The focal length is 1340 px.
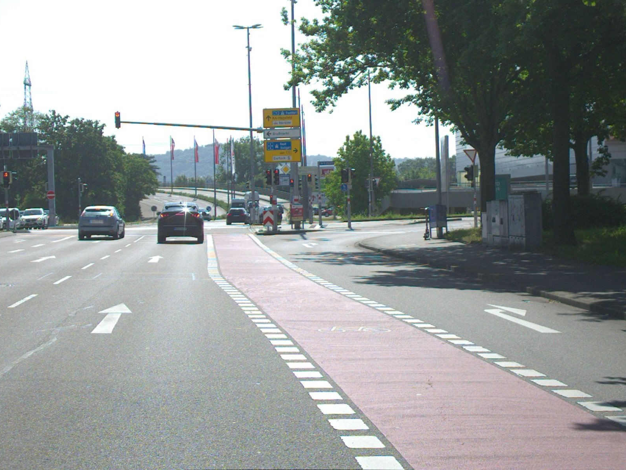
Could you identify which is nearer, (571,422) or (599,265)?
(571,422)

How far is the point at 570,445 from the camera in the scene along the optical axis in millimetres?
8664

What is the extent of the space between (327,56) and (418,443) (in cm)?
4050

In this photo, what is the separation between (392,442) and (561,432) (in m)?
1.24

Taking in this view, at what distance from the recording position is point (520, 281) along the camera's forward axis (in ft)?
84.0

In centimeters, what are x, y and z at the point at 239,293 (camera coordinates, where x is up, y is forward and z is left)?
(-99, 2282, 126)

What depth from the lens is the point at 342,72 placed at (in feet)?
161

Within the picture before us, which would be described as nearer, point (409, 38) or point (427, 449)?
point (427, 449)

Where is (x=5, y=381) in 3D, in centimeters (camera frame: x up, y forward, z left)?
(-126, 1157, 266)

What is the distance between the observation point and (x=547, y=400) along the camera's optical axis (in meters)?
10.8

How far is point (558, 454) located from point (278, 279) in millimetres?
19007

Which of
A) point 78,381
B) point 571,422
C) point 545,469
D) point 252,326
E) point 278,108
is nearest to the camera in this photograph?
point 545,469

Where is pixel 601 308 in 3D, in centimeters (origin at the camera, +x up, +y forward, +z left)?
(-108, 2002, -429)

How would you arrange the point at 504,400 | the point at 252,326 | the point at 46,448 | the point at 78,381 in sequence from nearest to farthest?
the point at 46,448 < the point at 504,400 < the point at 78,381 < the point at 252,326

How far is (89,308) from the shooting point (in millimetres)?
19683

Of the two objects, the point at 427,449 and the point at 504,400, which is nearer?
the point at 427,449

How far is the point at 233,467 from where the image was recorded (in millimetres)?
7907

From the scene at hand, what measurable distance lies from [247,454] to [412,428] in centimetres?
154

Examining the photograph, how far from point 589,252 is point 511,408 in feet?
77.7

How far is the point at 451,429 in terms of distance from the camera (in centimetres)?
922

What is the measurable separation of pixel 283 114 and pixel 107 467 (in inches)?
2459

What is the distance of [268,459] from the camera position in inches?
321

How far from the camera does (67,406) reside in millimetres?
10183
